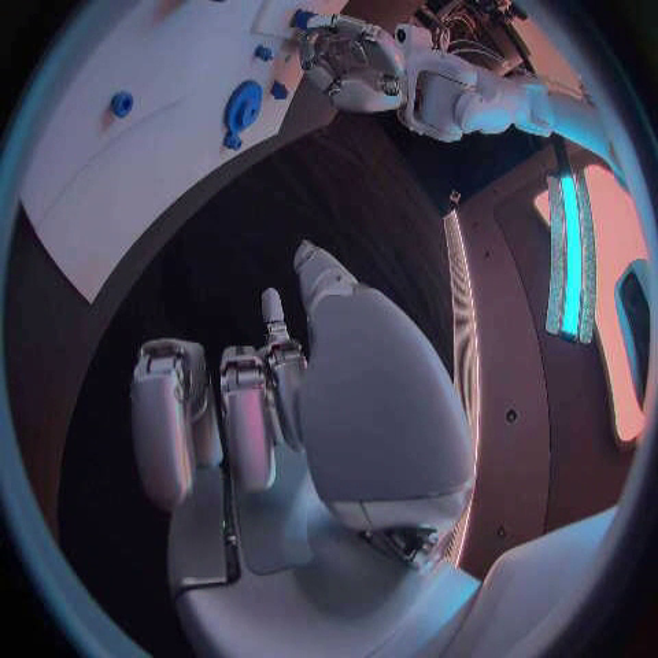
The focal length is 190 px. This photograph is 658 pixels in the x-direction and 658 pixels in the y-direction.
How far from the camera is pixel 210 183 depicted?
0.782 ft

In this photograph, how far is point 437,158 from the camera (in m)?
1.90

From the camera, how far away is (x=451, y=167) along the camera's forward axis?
1919 millimetres

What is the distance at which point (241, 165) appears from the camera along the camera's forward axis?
29.4 centimetres

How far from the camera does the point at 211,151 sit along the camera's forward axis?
17.2 centimetres

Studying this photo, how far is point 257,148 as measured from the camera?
0.31 metres

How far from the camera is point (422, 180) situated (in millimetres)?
2119

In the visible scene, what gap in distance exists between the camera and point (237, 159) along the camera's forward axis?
27.8 cm
